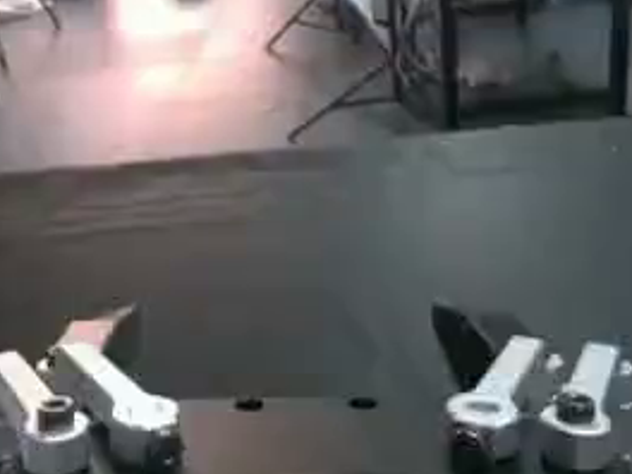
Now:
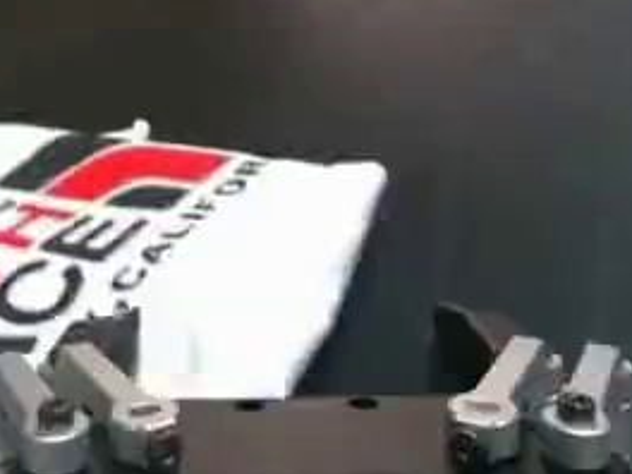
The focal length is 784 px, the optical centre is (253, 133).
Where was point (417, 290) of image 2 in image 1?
out of view
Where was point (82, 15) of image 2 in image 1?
out of view
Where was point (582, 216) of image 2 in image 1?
out of view
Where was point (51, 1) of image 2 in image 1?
out of view
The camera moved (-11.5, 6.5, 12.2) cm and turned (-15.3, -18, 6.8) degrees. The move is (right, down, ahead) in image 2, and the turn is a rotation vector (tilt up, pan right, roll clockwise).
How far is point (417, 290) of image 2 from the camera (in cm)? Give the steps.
Match in image 1: out of view, so can't triangulate
Estimated depth ~ 25.4 cm
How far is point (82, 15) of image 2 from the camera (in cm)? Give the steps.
Match in image 1: out of view, so can't triangulate
Estimated depth ~ 58.0 cm
